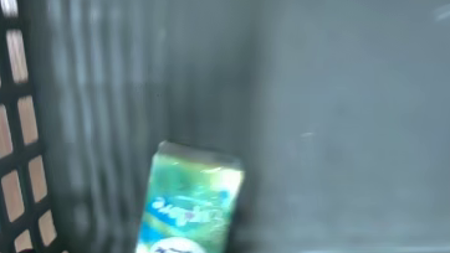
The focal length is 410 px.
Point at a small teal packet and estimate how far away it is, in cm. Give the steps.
Position in the image: (195, 179)
Edges: (145, 199), (230, 218)
Apparent span = √((230 − 145)² + (218 − 199)²) = 87 px
Physical span ≈ 5.1 cm
Depth = focal length × physical span ÷ apparent span = 410 × 5.1 ÷ 87 = 24.0 cm
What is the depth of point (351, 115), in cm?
25.4
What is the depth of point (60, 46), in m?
0.237
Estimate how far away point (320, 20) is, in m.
0.239
